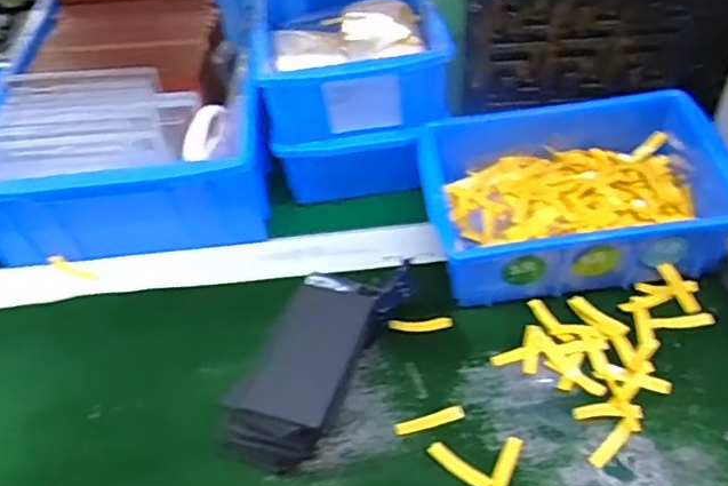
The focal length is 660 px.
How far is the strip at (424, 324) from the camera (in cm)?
43.6
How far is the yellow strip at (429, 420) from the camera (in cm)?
39.1
